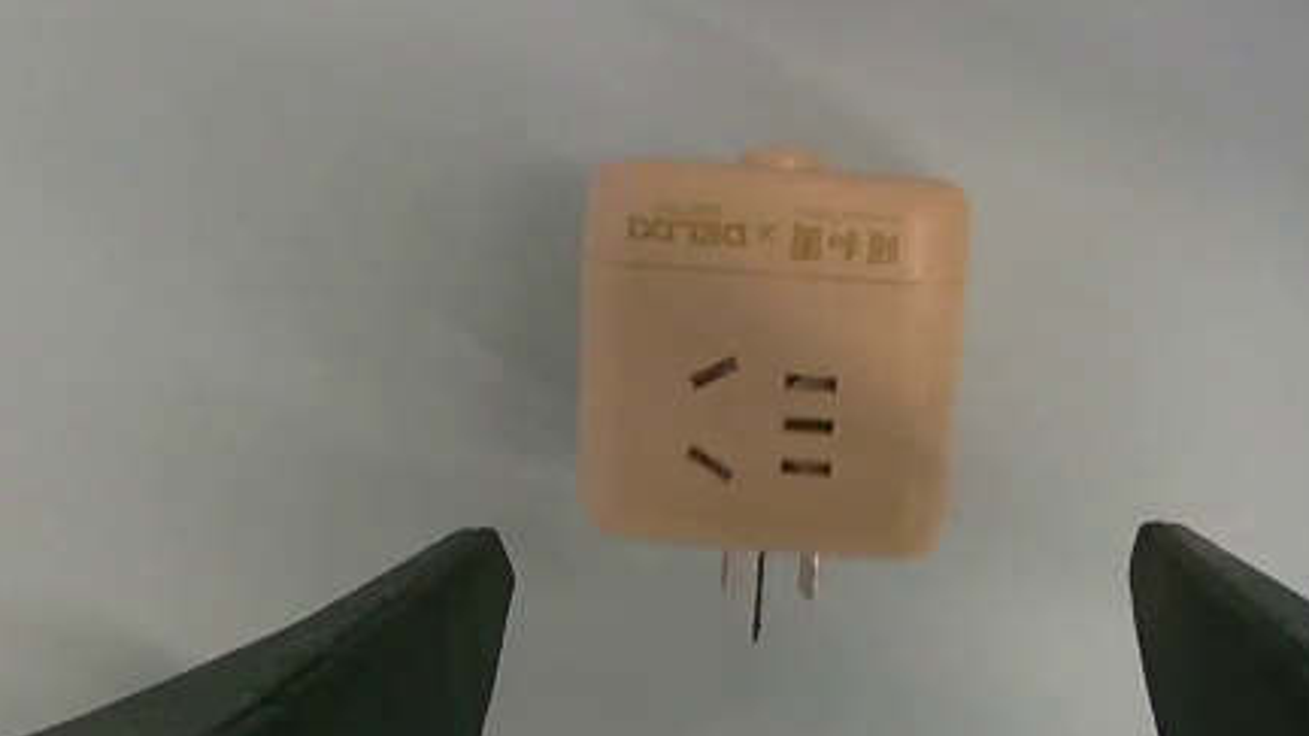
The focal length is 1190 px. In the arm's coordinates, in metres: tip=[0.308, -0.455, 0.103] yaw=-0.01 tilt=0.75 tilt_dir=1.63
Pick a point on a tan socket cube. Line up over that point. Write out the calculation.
Tan socket cube: at (774, 301)
Where the gripper would land: (826, 515)
Offset right in the picture ~ -0.007 m
Offset up in the picture ~ 0.031 m
Picture right, in the arm's axes = (cos(yaw), sin(yaw)) = (cos(-0.01), sin(-0.01)) = (1.000, -0.010)
Picture up, in the arm's axes = (-sin(yaw), cos(yaw)) = (0.010, 1.000)
Move = offset right * picture right + offset up * picture up = -0.007 * (1.000, -0.010) + 0.031 * (0.010, 1.000) = (-0.007, 0.031) m
Goal = tip + move = (0.308, -0.455) + (-0.007, 0.031) = (0.301, -0.424) m
Length of the move = sqrt((-0.007)**2 + 0.031**2) = 0.032 m
Lined up already (within 0.02 m)? 0.032 >= 0.02, so no
